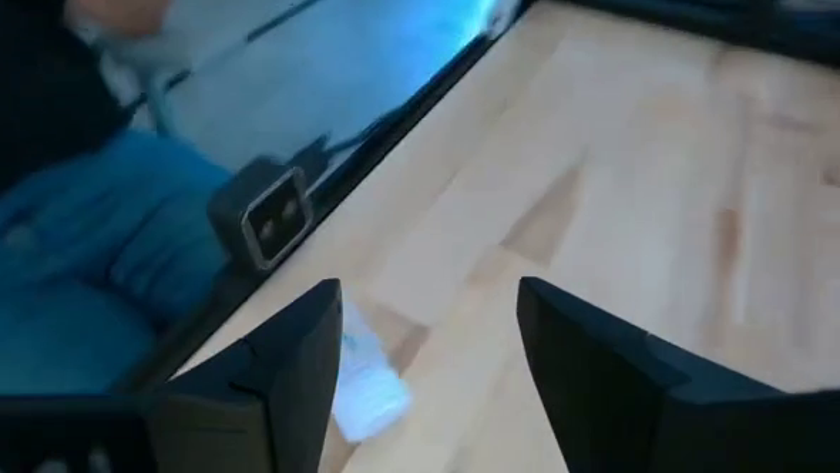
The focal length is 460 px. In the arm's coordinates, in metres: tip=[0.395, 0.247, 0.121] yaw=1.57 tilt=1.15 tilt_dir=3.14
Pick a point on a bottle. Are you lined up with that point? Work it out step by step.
Bottle: pixel (365, 391)
Spot straight below the gripper: (417, 465)
Gap right in the image ~ -0.022 m
Gap up in the image ~ 0.021 m
Image right, in the arm's axes = (cos(yaw), sin(yaw)) = (cos(1.57), sin(1.57)) = (0.001, 1.000)
Image up, in the arm's axes = (-sin(yaw), cos(yaw)) = (-1.000, 0.001)
Move = gap right * image right + gap up * image up = -0.022 * (0.001, 1.000) + 0.021 * (-1.000, 0.001) = (-0.021, -0.022) m
Goal = tip + move = (0.395, 0.247) + (-0.021, -0.022) = (0.374, 0.225) m
Length of the move = sqrt((-0.021)**2 + (-0.022)**2) = 0.030 m
Lined up (within 0.02 m)? 0.030 >= 0.02, so no
